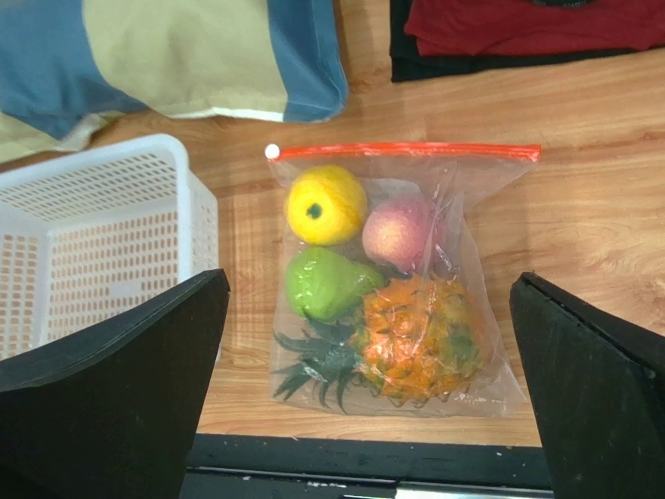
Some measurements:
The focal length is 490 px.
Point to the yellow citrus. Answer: <326, 203>
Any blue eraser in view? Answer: no
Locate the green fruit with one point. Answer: <327, 284>
